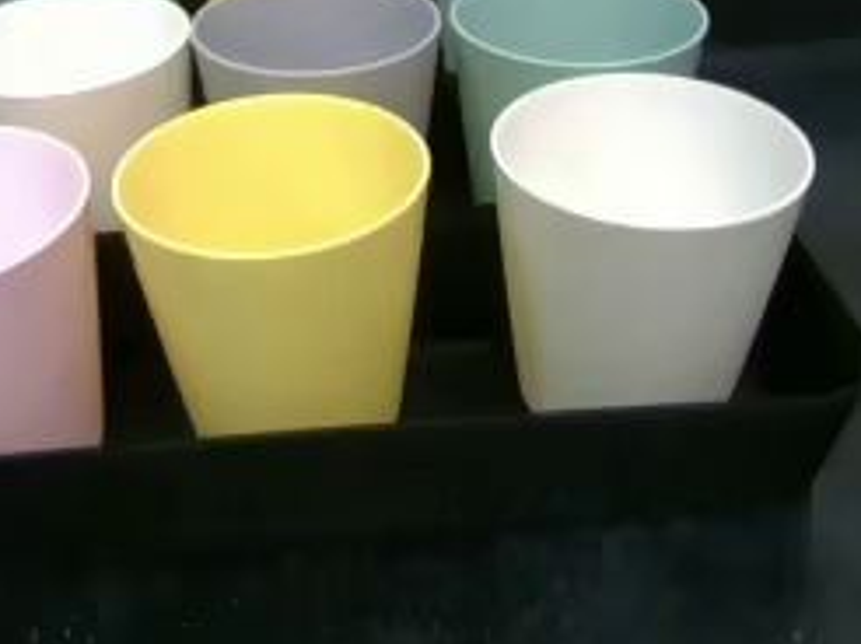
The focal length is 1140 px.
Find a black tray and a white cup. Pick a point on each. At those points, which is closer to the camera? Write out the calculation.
Black tray: at (474, 467), depth ≈ 26.6 cm
White cup: at (652, 166), depth ≈ 29.4 cm
Compare the depths: 26.6 < 29.4
Answer: black tray
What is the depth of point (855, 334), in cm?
27.7
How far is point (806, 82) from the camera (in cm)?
48.6
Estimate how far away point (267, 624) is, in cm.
26.4
